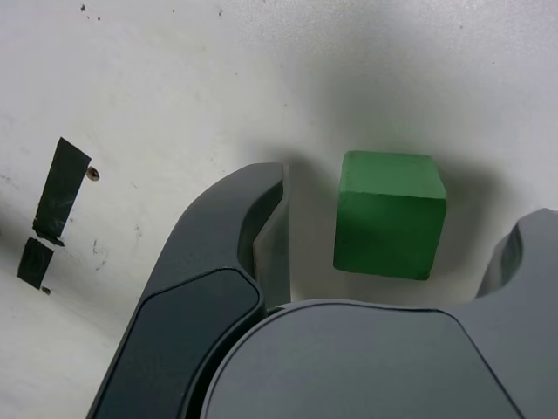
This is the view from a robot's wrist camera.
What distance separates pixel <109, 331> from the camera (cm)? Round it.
28 cm
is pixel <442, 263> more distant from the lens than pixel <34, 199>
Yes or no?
No
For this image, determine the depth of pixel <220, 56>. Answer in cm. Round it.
15 cm
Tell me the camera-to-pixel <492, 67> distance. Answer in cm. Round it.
13 cm
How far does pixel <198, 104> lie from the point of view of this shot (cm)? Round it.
16 cm
